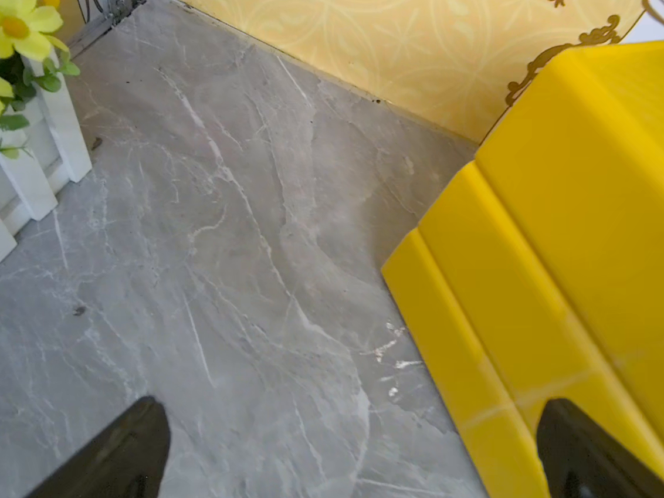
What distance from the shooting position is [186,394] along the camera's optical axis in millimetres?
275

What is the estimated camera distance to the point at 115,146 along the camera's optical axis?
0.336 metres

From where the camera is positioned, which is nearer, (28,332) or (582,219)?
(582,219)

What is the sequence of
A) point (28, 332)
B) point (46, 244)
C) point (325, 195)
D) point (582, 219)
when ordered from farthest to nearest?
point (325, 195) > point (46, 244) > point (28, 332) > point (582, 219)

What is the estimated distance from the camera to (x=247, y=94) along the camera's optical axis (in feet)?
1.328

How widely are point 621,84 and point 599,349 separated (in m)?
0.112

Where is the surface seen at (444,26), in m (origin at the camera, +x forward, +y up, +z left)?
(0.394, 0.225, -0.122)

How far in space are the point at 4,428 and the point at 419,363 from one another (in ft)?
0.886

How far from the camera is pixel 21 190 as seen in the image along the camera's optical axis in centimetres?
26.0

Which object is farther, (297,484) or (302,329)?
(302,329)

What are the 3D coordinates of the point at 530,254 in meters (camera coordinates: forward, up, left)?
(0.201, -0.002, -0.103)

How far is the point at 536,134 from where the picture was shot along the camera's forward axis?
0.177 meters

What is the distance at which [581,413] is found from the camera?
87mm

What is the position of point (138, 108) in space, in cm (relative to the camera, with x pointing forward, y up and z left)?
(36.0, 12.4, 17.9)

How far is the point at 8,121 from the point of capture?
18.3 centimetres

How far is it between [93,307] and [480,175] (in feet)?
0.872

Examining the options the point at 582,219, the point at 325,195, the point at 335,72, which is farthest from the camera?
the point at 335,72

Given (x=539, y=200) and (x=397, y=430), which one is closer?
(x=539, y=200)

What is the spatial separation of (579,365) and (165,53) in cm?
43.3

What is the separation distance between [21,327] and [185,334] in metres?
0.098

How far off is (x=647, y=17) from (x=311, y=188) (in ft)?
1.164

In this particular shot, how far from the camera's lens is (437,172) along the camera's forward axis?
43.4 centimetres

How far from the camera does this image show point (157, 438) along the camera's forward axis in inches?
4.16
